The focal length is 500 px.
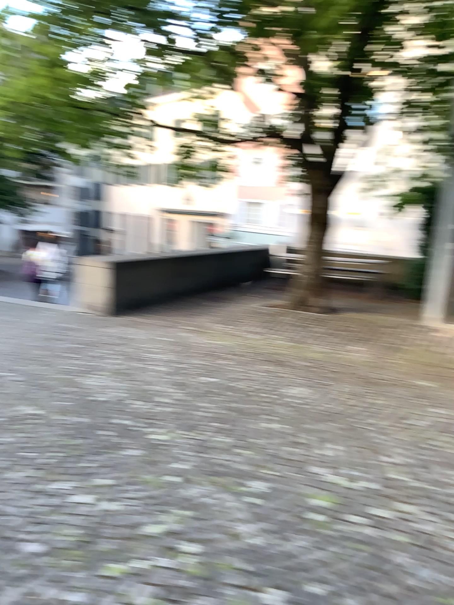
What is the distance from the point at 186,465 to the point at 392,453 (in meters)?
1.22

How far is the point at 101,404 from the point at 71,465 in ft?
3.43

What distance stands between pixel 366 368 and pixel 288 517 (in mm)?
2893

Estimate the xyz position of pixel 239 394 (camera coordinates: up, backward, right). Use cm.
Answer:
(-80, -407, 10)

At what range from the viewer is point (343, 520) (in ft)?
7.37

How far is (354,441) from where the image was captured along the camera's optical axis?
3.13 m

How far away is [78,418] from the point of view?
3.46m

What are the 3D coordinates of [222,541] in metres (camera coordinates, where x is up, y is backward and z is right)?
(-1.01, -2.07, -0.02)

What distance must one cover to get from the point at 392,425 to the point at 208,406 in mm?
1323

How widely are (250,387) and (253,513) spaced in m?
1.98

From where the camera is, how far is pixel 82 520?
2.21 metres

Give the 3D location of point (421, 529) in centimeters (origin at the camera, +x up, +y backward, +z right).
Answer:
(-102, -219, 85)

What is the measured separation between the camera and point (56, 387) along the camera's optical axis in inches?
163

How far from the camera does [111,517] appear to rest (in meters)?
2.23

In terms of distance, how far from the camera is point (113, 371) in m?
4.70

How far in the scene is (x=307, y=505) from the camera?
7.75 feet

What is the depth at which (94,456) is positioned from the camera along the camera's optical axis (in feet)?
9.41
